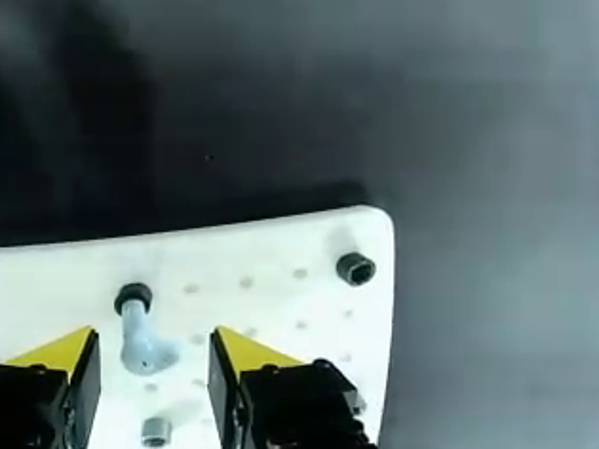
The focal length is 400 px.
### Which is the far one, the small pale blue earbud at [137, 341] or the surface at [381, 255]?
the surface at [381, 255]

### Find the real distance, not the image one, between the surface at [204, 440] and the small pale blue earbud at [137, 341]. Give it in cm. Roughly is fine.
7 centimetres

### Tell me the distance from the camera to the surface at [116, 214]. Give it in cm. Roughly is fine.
13 centimetres

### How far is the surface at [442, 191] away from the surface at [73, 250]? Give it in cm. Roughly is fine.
15 centimetres

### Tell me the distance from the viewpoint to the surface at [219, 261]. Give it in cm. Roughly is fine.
14 centimetres

